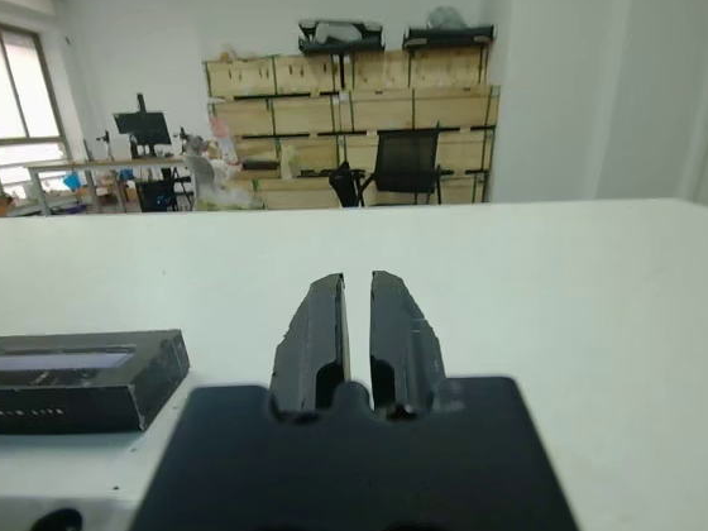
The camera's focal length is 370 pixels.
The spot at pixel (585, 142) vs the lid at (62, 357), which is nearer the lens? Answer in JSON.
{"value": "lid at (62, 357)"}
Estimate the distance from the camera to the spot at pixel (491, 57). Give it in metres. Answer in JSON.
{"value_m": 2.61}
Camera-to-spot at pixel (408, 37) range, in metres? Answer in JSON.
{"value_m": 2.64}
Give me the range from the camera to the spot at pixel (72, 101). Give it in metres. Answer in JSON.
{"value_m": 4.30}
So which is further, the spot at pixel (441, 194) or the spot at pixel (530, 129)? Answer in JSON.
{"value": "spot at pixel (441, 194)"}
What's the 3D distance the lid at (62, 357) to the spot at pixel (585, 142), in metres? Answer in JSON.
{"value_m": 2.79}
